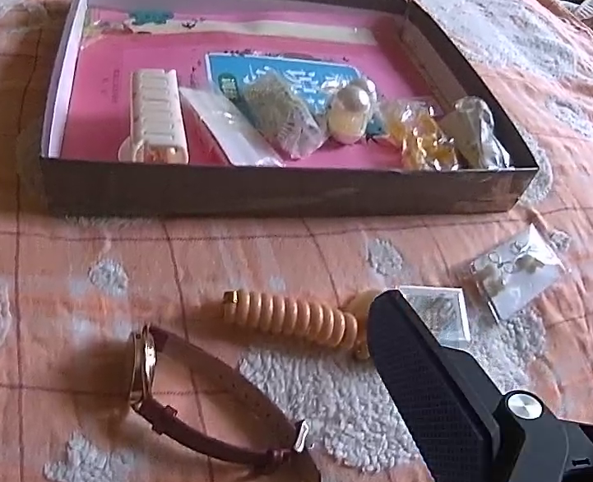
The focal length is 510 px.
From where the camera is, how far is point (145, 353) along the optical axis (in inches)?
7.50

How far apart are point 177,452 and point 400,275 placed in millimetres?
148

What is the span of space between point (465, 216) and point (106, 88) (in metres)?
0.248

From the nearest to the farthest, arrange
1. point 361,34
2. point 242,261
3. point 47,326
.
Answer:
1. point 47,326
2. point 242,261
3. point 361,34

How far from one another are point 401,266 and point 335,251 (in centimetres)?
3.9

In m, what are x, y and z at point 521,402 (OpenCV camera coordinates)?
(0.041, 0.029, 0.081)

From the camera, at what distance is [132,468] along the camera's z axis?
18.2cm

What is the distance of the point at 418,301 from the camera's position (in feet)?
0.813

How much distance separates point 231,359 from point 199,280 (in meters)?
0.042

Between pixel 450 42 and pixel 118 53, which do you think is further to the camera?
pixel 450 42

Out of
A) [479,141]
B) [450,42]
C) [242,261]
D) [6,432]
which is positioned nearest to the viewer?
[6,432]

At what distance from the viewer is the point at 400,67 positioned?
41.1 cm

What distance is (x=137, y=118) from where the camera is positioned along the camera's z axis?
0.794 feet

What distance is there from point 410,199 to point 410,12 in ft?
0.772

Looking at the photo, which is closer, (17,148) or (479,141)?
(17,148)

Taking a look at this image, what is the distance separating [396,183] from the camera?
275mm

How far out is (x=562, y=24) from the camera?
0.606 m

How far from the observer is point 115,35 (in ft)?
1.130

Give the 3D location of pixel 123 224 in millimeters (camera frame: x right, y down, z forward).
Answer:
(-86, -7, 244)

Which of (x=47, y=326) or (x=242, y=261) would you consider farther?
(x=242, y=261)

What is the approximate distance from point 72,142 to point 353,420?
0.214 m

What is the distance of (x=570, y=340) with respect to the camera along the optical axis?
281 mm

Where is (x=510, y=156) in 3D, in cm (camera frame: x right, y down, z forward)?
(14.9, -5.1, 32.4)
